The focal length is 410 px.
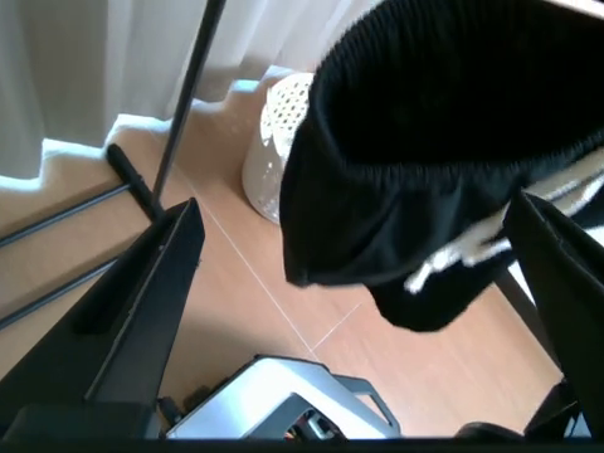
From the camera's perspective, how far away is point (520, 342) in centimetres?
150.1

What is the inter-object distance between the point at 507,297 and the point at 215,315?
114.3 cm

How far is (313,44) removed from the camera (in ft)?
4.540

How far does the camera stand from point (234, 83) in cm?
134.2

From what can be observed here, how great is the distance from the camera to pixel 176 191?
1.161 metres

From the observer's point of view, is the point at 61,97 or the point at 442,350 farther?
the point at 442,350

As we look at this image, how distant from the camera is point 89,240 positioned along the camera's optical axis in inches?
40.61

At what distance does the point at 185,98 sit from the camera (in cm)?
69.3

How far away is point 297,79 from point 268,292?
0.585 m

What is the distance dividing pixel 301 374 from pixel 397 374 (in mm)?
512

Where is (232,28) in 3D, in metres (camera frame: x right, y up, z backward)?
(-0.167, 0.482, -1.008)

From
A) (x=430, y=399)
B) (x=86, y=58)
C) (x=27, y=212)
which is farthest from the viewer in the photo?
(x=430, y=399)

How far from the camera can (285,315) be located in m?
1.154

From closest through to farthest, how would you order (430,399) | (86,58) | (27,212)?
(86,58)
(27,212)
(430,399)

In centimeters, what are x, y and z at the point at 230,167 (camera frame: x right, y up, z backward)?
(-21.1, 17.7, -126.1)

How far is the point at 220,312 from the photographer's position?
1082 millimetres

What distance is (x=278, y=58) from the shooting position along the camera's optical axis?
1.333m

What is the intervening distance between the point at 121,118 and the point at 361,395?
950 millimetres

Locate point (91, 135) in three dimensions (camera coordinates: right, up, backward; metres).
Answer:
(-0.518, 0.226, -1.045)

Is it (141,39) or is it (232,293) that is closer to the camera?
(141,39)

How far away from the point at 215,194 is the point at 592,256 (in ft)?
3.726

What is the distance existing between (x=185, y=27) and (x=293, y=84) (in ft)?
1.049

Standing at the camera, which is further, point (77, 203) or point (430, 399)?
point (430, 399)
